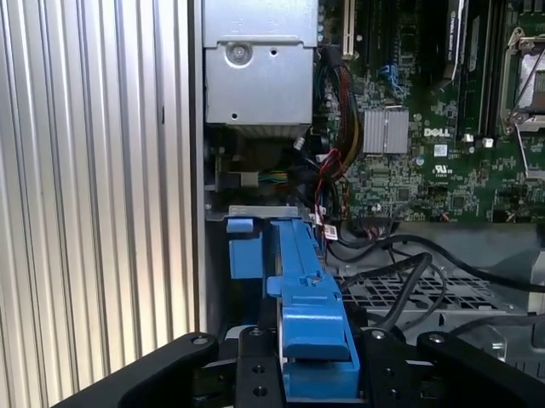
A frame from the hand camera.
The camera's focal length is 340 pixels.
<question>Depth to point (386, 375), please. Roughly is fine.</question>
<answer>88 millimetres.</answer>
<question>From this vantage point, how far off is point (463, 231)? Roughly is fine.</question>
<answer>I'd estimate 366 millimetres.</answer>
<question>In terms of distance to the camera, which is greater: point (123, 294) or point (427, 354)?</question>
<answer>That's point (123, 294).</answer>
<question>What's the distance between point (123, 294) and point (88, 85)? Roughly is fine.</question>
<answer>Looks like 229 millimetres.</answer>
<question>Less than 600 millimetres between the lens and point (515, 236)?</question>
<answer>Yes</answer>
